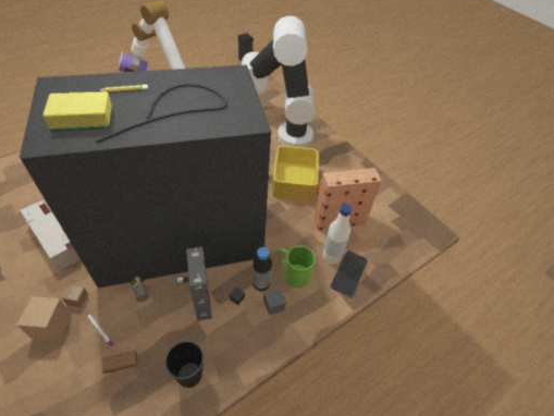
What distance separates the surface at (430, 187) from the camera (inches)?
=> Approximately 94.0 in.
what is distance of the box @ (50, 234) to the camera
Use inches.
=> Approximately 44.2 in.
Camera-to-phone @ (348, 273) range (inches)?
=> Approximately 45.8 in.
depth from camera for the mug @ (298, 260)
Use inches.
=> Approximately 45.8 in.
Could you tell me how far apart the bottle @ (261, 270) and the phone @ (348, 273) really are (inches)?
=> Approximately 11.3 in.
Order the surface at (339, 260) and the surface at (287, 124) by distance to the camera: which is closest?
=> The surface at (339, 260).
